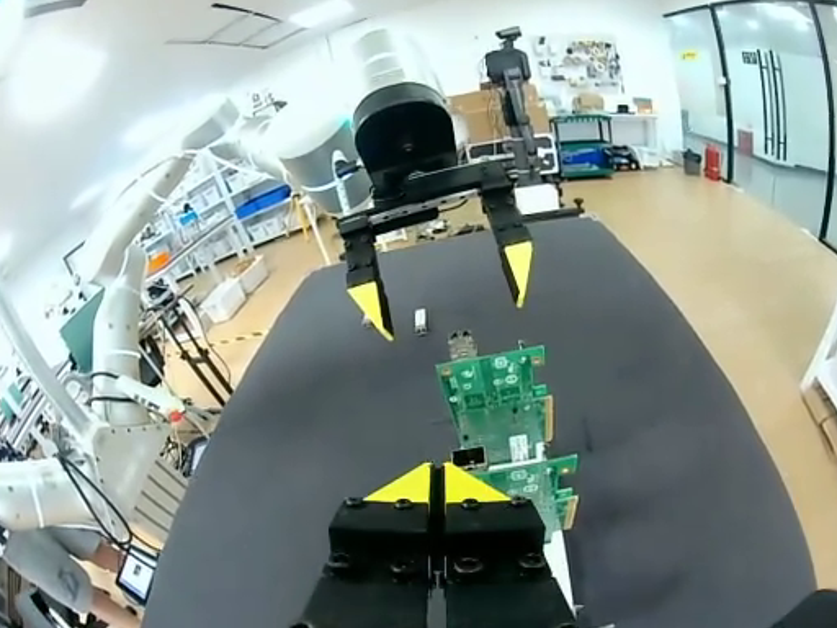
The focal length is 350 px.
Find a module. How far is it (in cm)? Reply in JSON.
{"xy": [496, 401], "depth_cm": 22.2}
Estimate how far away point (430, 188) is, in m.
0.238
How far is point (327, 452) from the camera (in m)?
0.354
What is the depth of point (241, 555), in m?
0.258
